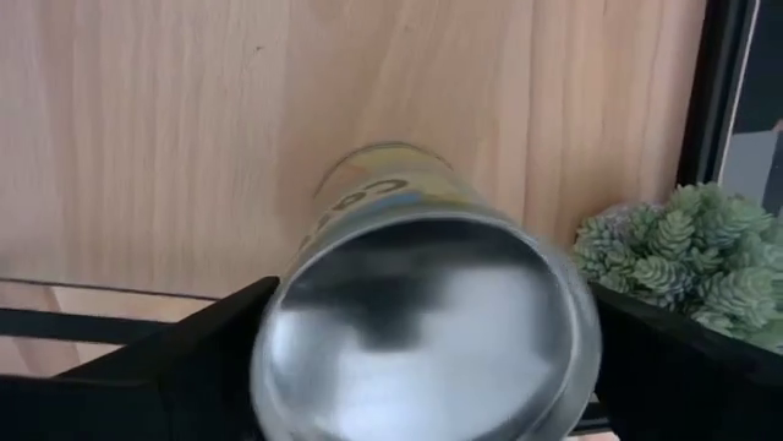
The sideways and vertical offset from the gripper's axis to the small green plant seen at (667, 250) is 0.163 metres right and 0.047 metres down.
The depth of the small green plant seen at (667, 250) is 0.246 metres.
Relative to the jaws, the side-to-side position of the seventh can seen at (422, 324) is 0.003 metres left.
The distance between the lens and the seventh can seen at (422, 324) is 0.086 metres.
